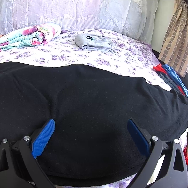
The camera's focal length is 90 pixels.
The bed @ (77,57) is at a depth of three hundred nine millimetres.
Looking at the spot at pixel (149,44) and the black pants @ (77,101), what sits nearer the lens is the black pants @ (77,101).
The distance from the bed @ (77,57) to the black pants @ (77,101) is two hundred thirty-two millimetres.
The spot at pixel (61,150) has a depth from the camera of eighty-one millimetres.
